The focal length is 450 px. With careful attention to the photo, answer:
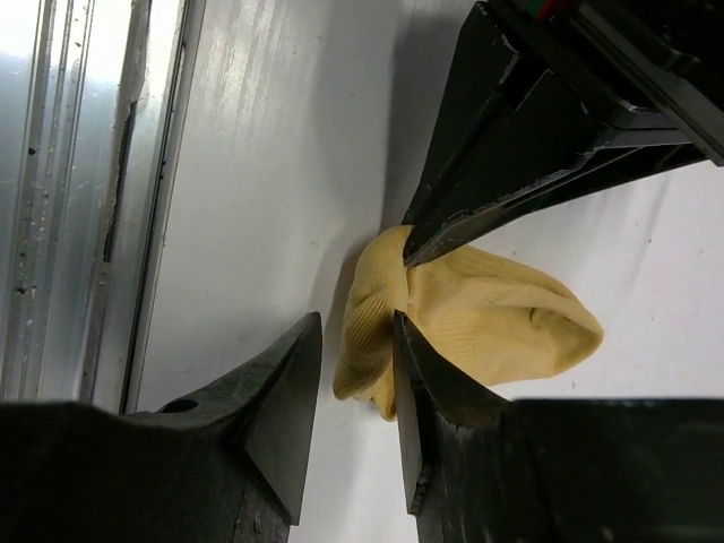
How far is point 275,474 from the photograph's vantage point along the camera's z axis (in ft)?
0.285

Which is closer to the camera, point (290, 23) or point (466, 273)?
point (290, 23)

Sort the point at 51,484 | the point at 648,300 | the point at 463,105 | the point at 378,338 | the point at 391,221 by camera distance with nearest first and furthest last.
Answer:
the point at 51,484
the point at 463,105
the point at 378,338
the point at 391,221
the point at 648,300

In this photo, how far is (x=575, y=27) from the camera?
9.3 centimetres

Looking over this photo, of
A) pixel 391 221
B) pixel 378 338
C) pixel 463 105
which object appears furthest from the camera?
pixel 391 221

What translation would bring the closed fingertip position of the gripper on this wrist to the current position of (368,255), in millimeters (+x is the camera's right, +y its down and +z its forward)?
(4, -23, 1)

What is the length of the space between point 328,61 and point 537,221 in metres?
0.131

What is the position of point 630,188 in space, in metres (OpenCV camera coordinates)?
(0.151, -0.047, 0.257)

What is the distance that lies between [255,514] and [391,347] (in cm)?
8.2

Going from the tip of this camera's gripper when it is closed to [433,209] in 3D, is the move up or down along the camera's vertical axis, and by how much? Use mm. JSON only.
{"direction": "up", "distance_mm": 37}

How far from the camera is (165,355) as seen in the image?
0.144 m

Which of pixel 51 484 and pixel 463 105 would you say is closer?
pixel 51 484

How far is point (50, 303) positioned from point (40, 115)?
0.164 ft

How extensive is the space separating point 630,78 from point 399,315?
0.085 meters

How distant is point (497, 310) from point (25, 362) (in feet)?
0.551

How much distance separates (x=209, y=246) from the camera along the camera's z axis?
0.143 m

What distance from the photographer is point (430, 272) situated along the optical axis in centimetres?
16.9

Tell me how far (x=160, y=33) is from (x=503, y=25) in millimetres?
92

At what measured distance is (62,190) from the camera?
117 millimetres

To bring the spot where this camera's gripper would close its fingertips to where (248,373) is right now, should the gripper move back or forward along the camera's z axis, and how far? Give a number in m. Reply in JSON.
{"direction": "back", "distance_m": 0.056}

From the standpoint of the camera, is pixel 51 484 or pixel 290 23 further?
pixel 290 23

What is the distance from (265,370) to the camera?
95 mm

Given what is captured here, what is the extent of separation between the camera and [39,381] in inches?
4.96

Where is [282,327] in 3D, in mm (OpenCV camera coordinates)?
(-33, 21, 164)

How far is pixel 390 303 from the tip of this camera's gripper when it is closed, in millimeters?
15

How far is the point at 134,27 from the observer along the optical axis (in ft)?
0.383

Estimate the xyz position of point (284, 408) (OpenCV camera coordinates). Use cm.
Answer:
(-1.9, 3.0, 9.5)
